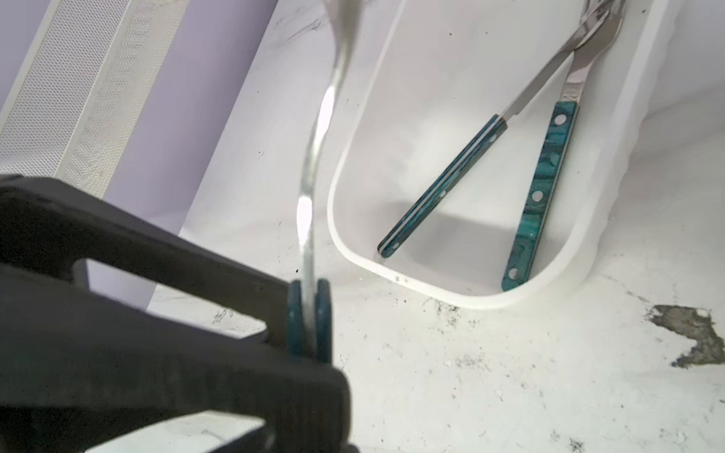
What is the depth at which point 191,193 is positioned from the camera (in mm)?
605

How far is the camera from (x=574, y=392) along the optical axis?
0.239 metres

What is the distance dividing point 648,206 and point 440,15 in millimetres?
191

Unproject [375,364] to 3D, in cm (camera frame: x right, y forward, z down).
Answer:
(0.7, 31.5, 9.4)

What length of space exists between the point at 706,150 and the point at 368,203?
0.614ft

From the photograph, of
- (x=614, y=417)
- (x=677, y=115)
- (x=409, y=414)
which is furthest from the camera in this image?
(x=409, y=414)

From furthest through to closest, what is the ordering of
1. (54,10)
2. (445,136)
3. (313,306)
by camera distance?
(54,10), (445,136), (313,306)

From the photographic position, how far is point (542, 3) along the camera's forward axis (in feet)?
1.054

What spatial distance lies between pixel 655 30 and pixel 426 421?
0.748 ft

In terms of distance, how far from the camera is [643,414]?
22.1 centimetres

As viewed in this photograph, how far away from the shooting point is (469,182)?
0.313m

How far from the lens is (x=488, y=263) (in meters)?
0.287

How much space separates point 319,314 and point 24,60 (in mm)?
522

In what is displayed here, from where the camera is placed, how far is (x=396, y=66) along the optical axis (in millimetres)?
318

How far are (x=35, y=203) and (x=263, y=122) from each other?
17.67 inches

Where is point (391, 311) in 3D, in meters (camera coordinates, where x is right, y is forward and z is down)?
(0.019, 0.320, 0.059)

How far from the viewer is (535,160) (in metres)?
0.290

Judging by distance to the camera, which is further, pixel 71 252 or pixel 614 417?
pixel 614 417

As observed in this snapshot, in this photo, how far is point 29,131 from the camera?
427 mm

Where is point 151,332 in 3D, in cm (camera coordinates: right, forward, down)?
(-3.2, 6.1, 1.5)

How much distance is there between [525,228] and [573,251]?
7.1cm

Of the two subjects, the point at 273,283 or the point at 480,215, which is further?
the point at 480,215

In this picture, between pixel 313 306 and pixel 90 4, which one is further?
pixel 90 4
